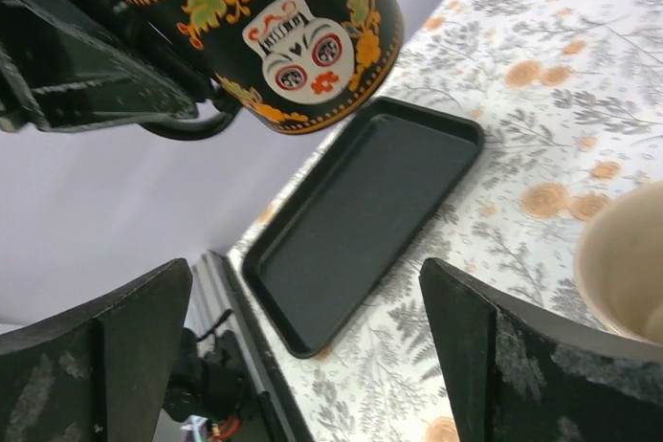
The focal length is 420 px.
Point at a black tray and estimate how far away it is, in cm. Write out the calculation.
Position in the image: (366, 212)
Endpoints: (270, 319), (436, 111)
Span in pixels = √((436 − 270)² + (319 − 111)²) = 266 px
Actual span ≈ 34.4 cm
Depth = focal length × actual span / span in pixels = 420 × 34.4 / 266 = 54.3 cm
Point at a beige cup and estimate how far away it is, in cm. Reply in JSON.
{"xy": [653, 260], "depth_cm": 24.1}
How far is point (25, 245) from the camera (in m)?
0.652
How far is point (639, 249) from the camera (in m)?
0.234
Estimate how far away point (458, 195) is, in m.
0.463
